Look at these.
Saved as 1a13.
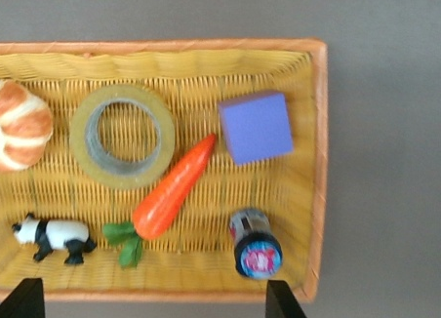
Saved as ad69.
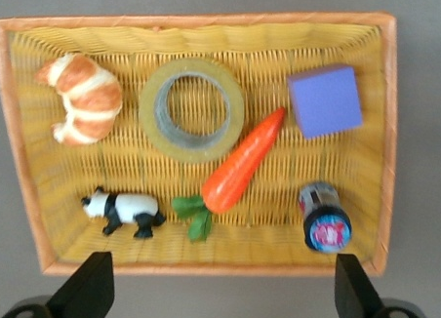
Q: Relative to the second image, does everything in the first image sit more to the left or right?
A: left
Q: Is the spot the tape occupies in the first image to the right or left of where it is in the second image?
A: left
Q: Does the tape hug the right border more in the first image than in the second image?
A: no
